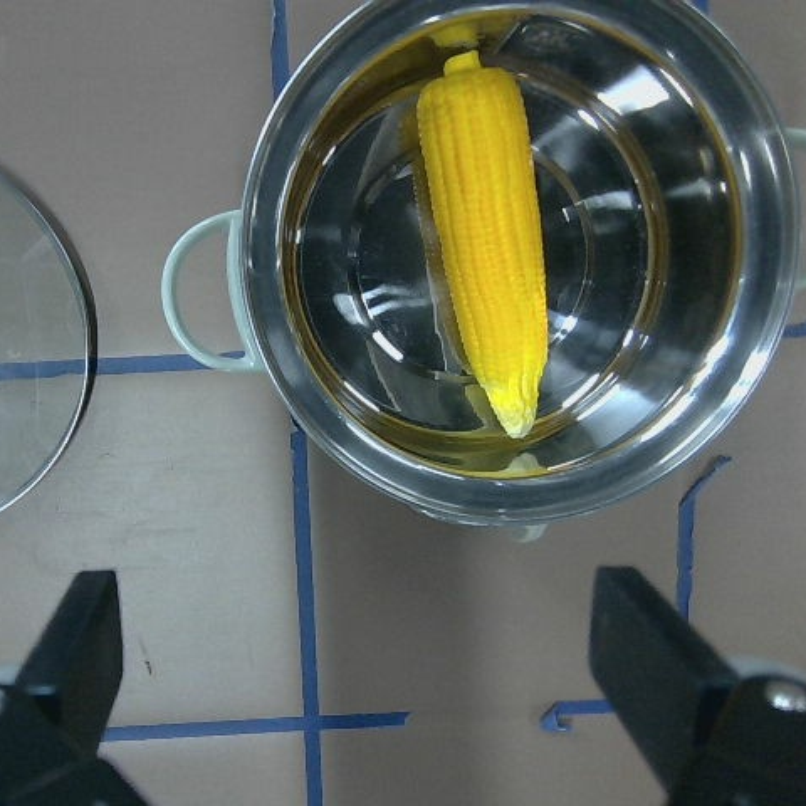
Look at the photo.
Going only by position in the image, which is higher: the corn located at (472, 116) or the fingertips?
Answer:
the corn located at (472, 116)
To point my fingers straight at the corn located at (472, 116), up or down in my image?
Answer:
up
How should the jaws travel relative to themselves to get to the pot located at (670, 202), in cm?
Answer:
right: 16.5, up: 8.7 and forward: 25.0
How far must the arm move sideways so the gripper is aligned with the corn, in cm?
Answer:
right: 6.4
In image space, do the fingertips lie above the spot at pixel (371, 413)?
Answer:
no
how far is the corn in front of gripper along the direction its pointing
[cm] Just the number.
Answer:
23.5
